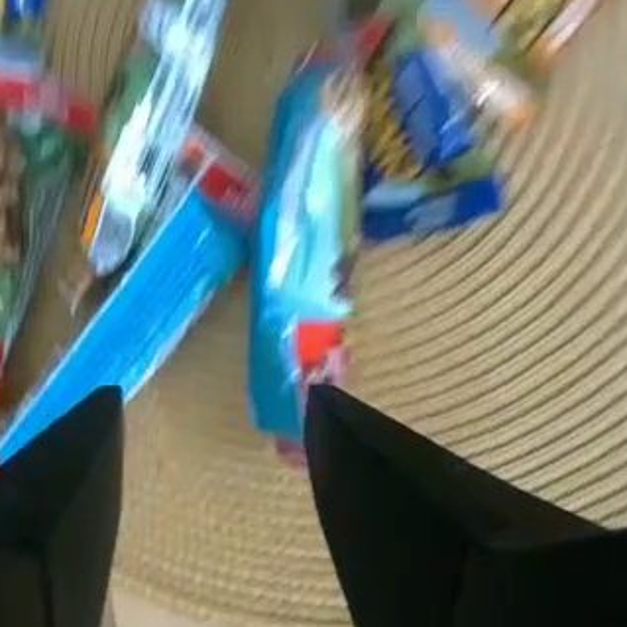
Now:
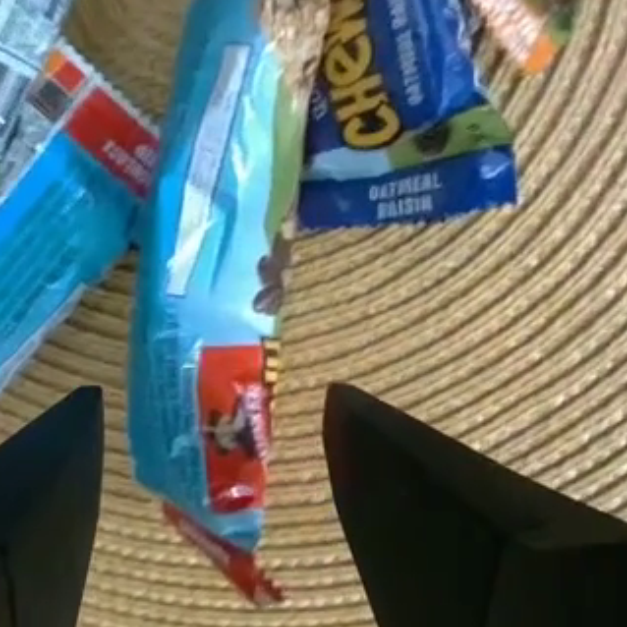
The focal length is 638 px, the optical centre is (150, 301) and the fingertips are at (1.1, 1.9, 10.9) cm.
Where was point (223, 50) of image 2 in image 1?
[297, 132]
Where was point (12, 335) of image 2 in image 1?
[168, 323]
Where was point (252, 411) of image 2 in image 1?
[334, 365]
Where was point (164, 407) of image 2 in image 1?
[272, 364]
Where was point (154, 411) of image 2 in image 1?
[265, 367]
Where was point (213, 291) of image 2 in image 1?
[301, 287]
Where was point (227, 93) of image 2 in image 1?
[300, 161]
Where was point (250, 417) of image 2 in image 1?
[333, 369]
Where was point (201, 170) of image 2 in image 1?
[286, 210]
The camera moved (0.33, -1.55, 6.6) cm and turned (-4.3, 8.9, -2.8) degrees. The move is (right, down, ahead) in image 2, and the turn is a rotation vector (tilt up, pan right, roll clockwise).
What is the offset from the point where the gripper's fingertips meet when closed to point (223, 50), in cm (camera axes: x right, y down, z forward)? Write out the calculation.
Same point in image 1: (297, 132)
Lens distortion: small
Without the rotation = (297, 132) rotated by (4.3, -8.9, 2.8) degrees = (207, 89)
Parallax in y = 89 - 50 = 39 px
Pixels from centre = 89 - 301 = -212 px
Depth = (focal length * move down - pixels from centre * move ahead) / parallax = (638 * (-1.55) - (-212) * 6.6) / 39 = (-988.9 - (-1399.2)) / 39 = 410.3 / 39 = 10.5 cm
Right of the camera = (x - centre x) * depth / focal length = (223 - 150) * 10.5 / 638 = 1.2 cm
Down from the camera = (y - centre y) * depth / focal length = (50 - 301) * 10.5 / 638 = -4.1 cm
From the fingertips = (right, down, depth) - fingertips = (1.2, -4.1, 10.5) - (1.1, 1.9, 10.9) = (0.1, -6.0, -0.4) cm
Between the fingers? no
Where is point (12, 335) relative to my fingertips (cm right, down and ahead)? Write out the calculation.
Same point in image 1: (168, 323)
Lens distortion: small
Without the rotation = (168, 323) rotated by (4.3, -8.9, 2.8) degrees = (69, 273)
Parallax in y = 273 - 335 = -62 px
Pixels from centre = 273 - 301 = -28 px
Depth = (focal length * move down - pixels from centre * move ahead) / parallax = (638 * (-1.55) - (-28) * 6.6) / (-62) = (-988.9 - (-184.8)) / (-62) = -804.1 / (-62) = 13.0 cm
Right of the camera = (x - centre x) * depth / focal length = (12 - 150) * 13.0 / 638 = -2.8 cm
Down from the camera = (y - centre y) * depth / focal length = (335 - 301) * 13.0 / 638 = 0.7 cm
From the fingertips = (right, down, depth) - fingertips = (-2.8, 0.7, 13.0) - (1.1, 1.9, 10.9) = (-3.9, -1.2, 2.1) cm
Between the fingers? no
